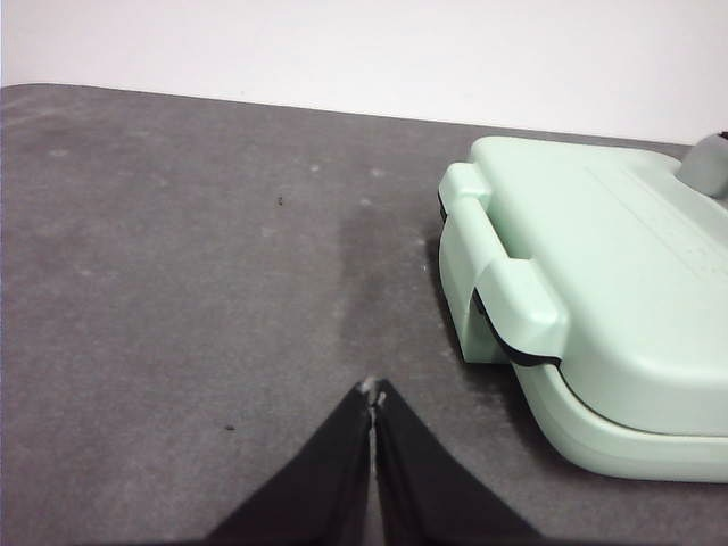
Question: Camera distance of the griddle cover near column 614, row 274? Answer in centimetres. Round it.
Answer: 24 centimetres

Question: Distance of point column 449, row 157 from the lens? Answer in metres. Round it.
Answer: 0.58 metres

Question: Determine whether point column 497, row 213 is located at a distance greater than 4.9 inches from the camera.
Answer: yes

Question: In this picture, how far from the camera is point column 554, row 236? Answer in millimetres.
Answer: 262 millimetres

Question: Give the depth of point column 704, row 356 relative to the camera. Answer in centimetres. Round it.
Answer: 19 centimetres

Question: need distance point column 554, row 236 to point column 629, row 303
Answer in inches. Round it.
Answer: 2 inches

